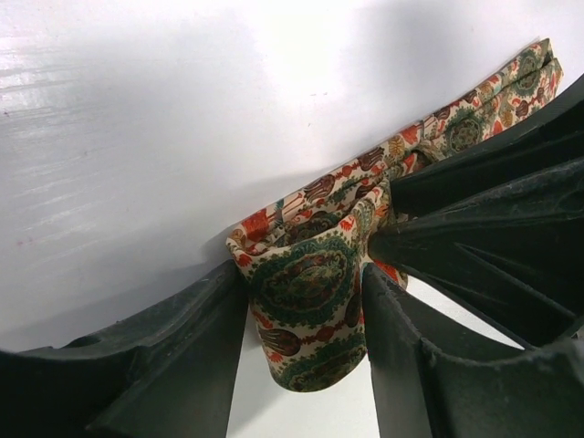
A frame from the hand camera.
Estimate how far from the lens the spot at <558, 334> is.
5.5 inches
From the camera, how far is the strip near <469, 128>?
9.1 inches
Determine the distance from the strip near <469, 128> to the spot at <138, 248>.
7.8 inches
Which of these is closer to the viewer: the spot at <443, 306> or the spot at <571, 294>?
The spot at <571, 294>
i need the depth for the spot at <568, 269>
5.3 inches
